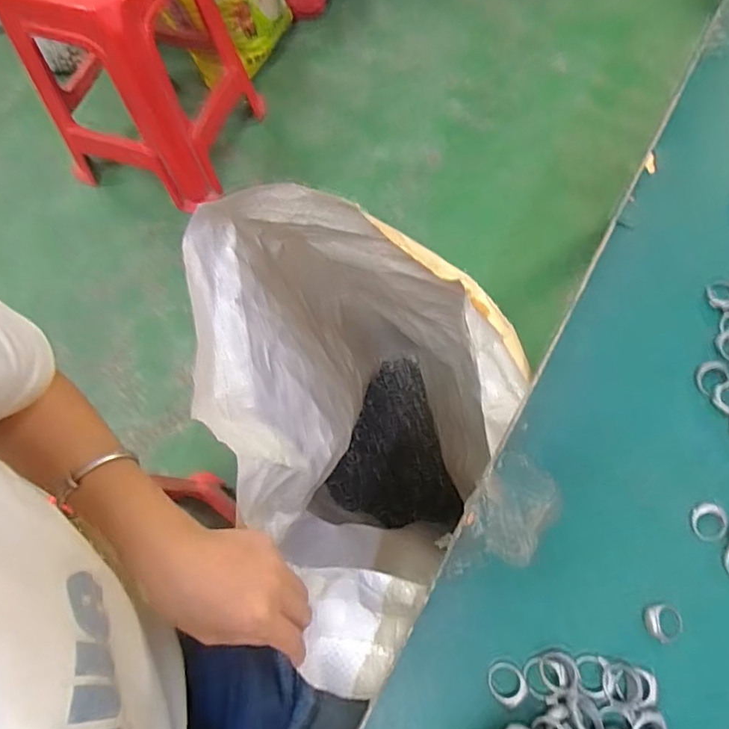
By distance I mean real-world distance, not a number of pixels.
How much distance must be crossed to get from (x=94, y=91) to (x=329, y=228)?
140.2cm

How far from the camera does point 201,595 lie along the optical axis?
0.333 m

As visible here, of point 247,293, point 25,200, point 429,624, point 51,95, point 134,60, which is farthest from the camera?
point 25,200

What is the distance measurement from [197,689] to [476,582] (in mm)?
249

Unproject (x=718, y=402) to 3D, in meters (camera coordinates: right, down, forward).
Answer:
(0.249, 0.027, 0.384)

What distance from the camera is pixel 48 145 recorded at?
4.822 feet

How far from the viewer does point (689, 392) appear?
391mm

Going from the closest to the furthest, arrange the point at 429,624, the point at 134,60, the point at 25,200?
1. the point at 429,624
2. the point at 134,60
3. the point at 25,200

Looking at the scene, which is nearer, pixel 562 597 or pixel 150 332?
pixel 562 597

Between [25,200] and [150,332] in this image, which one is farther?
[25,200]

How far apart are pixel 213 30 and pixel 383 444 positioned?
0.987m

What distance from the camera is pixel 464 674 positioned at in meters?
0.326

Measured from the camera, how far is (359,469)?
3.294 ft

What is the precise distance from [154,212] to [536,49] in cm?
114.7

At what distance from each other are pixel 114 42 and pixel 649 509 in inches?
46.22

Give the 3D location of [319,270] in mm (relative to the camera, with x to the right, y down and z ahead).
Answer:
(-61, -125, 717)

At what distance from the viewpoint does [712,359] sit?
0.398m

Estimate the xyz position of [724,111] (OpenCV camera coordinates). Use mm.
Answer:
(321, -225, 488)

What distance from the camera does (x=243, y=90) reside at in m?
1.310

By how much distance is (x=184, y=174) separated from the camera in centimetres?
127.3

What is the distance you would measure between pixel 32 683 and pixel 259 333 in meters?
0.347

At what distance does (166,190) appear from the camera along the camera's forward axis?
1309mm

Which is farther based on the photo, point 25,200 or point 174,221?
point 25,200
